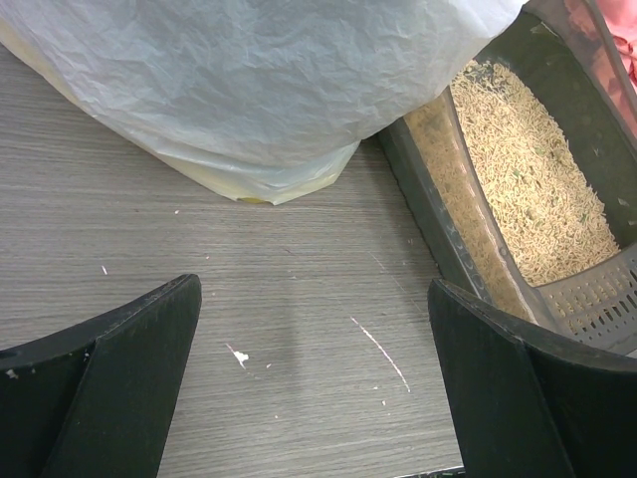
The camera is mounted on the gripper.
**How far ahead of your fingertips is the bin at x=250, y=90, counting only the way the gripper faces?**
88 millimeters

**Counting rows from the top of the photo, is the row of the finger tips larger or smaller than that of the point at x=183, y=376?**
smaller

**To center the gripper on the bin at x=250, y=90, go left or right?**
left

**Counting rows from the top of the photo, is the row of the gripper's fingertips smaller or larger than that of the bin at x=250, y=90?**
larger

